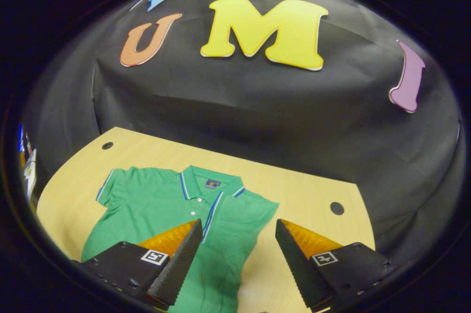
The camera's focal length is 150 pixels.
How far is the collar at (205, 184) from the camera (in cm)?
38.9
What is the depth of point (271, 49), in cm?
28.8
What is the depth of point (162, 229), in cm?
23.5
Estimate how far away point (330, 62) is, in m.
0.258
